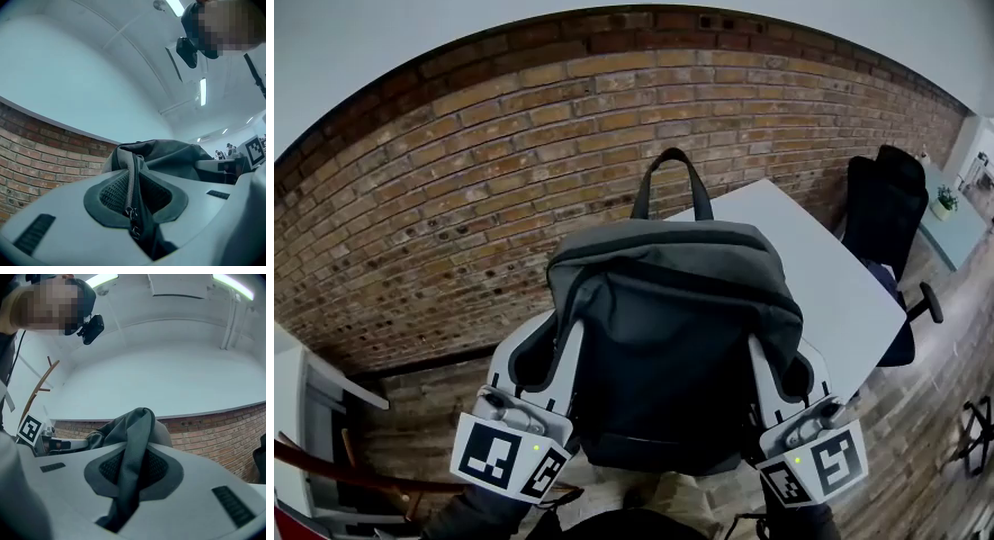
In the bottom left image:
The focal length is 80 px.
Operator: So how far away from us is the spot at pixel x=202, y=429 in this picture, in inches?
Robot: It's 24.1 inches away.
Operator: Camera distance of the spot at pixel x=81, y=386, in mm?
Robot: That's 1316 millimetres.
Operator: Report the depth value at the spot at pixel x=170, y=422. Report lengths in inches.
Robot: Approximately 29.5 inches.
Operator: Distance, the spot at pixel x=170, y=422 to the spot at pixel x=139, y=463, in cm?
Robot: About 77.1 centimetres, straight-line.
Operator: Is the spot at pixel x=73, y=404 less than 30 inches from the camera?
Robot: No.
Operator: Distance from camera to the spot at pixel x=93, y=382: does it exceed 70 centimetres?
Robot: Yes.
